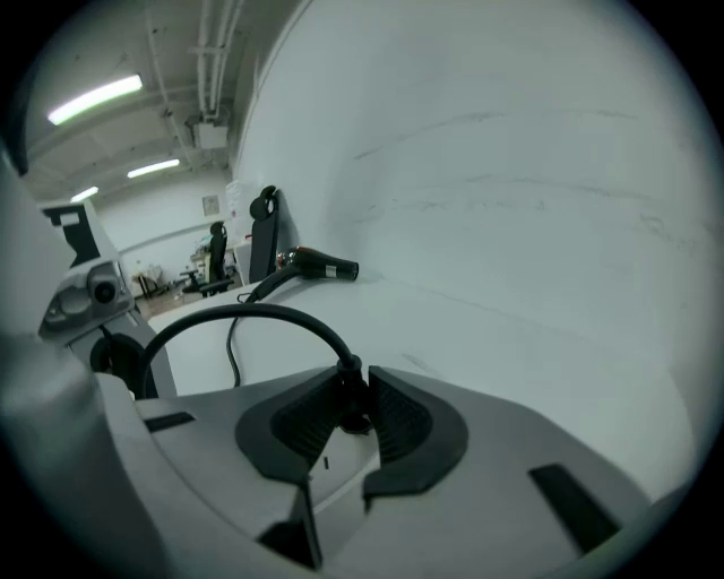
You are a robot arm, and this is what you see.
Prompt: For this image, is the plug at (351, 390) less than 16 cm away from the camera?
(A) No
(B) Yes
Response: (B) Yes

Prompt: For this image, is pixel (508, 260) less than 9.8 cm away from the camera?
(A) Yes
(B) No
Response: (B) No

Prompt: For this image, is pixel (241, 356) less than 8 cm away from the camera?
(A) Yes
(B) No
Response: (B) No

